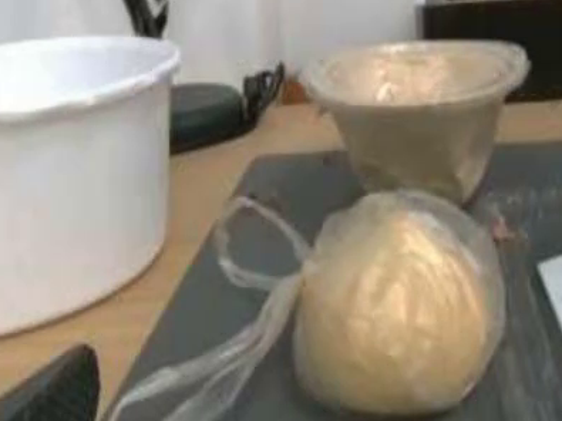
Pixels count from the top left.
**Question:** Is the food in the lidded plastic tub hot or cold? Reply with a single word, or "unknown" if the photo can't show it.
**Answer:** Unknown

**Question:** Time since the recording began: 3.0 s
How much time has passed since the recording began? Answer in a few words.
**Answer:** 3.0 s

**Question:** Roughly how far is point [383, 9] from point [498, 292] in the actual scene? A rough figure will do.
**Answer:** about 0.51 metres

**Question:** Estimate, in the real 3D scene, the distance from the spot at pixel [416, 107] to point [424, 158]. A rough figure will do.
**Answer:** about 0.04 metres

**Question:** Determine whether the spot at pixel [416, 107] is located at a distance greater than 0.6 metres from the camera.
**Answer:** no

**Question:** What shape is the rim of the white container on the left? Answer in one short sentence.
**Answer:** The rim of the white container is round.

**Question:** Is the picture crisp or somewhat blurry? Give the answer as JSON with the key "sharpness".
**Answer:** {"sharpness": "somewhat blurry"}

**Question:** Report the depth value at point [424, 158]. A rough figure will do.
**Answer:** about 0.41 metres

